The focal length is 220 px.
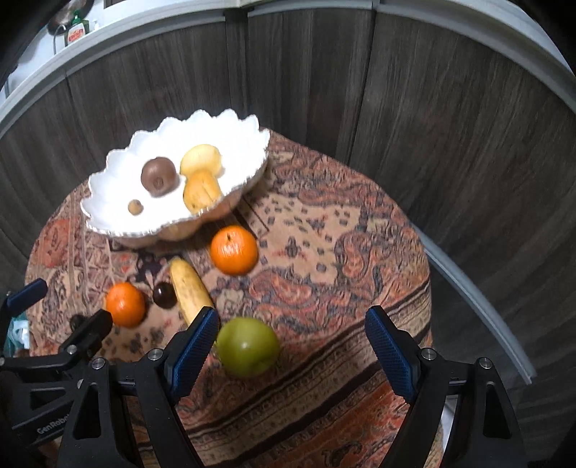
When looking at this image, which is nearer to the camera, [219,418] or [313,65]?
[219,418]

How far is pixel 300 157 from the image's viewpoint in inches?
13.31

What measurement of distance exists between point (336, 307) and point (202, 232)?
0.173 meters

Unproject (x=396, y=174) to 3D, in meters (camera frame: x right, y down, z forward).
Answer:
(0.165, -0.116, 0.310)

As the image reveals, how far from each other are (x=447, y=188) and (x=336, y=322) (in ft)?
0.784

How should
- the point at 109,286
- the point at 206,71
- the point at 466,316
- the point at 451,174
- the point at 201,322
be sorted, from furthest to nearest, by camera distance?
the point at 206,71 → the point at 466,316 → the point at 451,174 → the point at 109,286 → the point at 201,322

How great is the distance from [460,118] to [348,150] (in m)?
0.213

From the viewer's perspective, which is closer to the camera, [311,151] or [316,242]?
[316,242]

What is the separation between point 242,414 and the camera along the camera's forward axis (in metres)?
0.142

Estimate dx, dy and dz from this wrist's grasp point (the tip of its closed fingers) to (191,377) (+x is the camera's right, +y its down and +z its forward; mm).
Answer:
(-42, 16, -57)

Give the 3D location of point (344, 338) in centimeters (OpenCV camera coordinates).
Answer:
(4.7, 8.1, 18.2)

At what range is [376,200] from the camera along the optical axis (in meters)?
0.277

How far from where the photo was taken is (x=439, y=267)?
314mm

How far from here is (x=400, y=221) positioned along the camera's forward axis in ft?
0.853

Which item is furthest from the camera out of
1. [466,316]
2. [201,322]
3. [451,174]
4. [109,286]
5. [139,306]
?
[466,316]

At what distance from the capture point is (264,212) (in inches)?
10.41

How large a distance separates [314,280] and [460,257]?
252mm

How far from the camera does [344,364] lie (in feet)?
0.555

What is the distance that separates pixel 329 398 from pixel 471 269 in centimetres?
29.1

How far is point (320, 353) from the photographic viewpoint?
0.177 meters

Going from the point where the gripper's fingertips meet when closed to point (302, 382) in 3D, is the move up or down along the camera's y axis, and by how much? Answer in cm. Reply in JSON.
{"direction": "down", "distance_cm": 7.7}

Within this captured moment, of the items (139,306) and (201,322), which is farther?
(139,306)

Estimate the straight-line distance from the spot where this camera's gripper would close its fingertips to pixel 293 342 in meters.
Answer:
0.072

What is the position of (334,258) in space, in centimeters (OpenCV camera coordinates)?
(4.6, 1.1, 23.4)

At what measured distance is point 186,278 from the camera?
19.2 centimetres

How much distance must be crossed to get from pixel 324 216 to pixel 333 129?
0.657 ft

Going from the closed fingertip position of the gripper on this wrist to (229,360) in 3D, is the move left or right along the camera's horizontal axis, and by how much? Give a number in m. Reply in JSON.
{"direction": "left", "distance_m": 0.047}
